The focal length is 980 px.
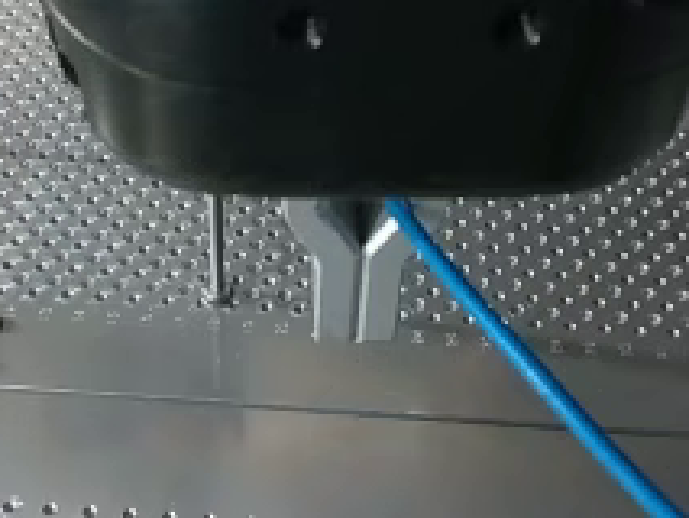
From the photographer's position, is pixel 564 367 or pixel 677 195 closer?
pixel 564 367

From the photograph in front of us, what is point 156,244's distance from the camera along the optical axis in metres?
0.615

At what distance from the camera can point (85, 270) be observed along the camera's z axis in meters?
0.596

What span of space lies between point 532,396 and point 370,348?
0.094m

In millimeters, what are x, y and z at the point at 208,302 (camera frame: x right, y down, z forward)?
(-82, 26, 587)

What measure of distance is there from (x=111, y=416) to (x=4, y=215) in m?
0.175

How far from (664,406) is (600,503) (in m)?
0.079

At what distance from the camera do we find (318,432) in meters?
0.529

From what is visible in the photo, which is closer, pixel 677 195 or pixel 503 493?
pixel 503 493

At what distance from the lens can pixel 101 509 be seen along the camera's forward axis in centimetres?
48.6

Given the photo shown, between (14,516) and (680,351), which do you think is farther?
(680,351)

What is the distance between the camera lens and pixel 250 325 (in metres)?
0.576

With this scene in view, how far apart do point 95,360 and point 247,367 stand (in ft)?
0.283

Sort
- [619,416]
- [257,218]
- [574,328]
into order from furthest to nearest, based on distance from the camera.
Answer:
[257,218] > [574,328] > [619,416]

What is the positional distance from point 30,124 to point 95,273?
5.91 inches

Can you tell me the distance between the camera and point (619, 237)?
0.646m

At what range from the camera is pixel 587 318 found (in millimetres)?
598

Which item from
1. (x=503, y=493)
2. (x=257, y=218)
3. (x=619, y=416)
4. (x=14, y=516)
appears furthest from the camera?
(x=257, y=218)

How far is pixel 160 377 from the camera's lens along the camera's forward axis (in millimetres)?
546

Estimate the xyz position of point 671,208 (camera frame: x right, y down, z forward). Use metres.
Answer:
(0.216, -0.033, 0.669)

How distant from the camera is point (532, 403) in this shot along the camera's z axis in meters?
0.553

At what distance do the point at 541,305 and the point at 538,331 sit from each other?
0.020 meters

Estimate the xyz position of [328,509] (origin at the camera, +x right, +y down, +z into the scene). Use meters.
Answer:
(-0.008, 0.127, 0.498)
